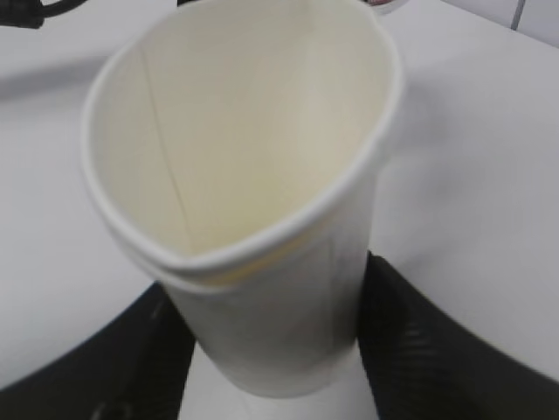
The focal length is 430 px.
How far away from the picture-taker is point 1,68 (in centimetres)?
46.8

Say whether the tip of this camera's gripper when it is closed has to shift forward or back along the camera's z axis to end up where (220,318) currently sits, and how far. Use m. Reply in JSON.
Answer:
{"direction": "back", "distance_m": 0.035}

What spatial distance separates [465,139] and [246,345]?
0.263m

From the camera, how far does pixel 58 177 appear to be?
0.311 m

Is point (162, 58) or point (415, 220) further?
point (415, 220)

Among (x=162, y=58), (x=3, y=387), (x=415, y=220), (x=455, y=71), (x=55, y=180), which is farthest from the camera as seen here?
(x=455, y=71)

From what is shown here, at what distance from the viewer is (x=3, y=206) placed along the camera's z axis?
0.290 meters

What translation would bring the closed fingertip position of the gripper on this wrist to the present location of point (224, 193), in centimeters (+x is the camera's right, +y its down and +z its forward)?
(-1.7, -2.6, 1.5)

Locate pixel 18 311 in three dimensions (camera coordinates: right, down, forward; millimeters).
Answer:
(-136, 61, 224)

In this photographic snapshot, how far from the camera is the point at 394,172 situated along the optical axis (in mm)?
285

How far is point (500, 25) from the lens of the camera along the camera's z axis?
1.449ft

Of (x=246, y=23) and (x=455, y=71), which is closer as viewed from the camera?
(x=246, y=23)

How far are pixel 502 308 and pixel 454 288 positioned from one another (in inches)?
0.88

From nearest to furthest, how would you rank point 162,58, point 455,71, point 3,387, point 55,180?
point 162,58, point 3,387, point 55,180, point 455,71

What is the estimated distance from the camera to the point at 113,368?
7.0cm

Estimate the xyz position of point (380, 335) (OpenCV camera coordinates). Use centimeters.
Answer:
(2.3, 3.2, 9.9)

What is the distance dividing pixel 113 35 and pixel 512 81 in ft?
1.419

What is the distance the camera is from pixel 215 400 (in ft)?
0.595

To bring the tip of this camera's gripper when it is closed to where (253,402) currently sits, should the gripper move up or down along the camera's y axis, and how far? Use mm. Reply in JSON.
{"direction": "down", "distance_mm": 61}

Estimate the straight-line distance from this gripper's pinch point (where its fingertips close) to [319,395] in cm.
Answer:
8.3

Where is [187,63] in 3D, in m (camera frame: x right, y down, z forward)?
(-0.023, -0.032, 0.106)

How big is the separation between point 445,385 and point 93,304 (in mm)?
202

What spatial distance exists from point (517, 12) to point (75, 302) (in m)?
0.450

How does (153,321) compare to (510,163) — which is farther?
(510,163)

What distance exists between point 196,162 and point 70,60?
0.425 meters

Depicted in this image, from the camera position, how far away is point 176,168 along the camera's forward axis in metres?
0.117

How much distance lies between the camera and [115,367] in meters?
0.070
